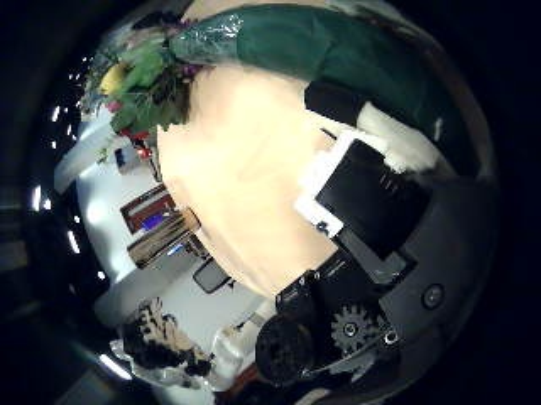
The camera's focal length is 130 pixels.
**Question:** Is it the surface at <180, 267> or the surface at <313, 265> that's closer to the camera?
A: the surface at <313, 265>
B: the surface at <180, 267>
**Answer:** A

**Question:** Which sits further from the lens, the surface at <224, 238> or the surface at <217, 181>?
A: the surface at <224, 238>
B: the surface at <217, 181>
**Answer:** A

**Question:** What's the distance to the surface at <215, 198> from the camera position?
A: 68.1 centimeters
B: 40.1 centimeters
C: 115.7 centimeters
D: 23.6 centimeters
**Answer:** D

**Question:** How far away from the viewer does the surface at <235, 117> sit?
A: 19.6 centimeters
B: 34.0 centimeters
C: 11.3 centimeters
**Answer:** C

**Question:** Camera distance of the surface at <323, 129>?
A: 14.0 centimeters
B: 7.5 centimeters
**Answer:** B

